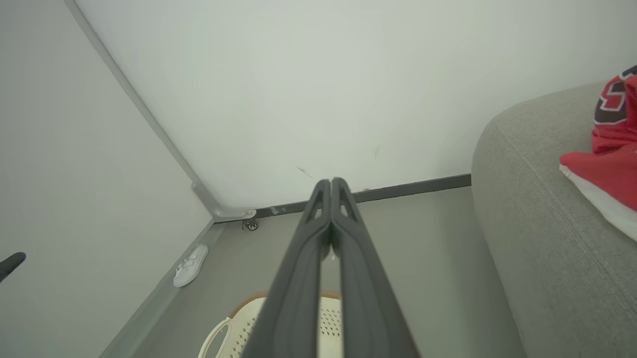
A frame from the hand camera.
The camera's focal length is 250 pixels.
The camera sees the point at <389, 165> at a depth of 75.9 centimeters.
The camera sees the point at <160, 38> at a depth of 68.0 centimeters.
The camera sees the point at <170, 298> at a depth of 82.1 centimeters.
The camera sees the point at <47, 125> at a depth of 59.2 centimeters.
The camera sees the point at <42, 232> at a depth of 55.6 centimeters.
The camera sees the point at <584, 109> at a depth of 30.3 centimeters.
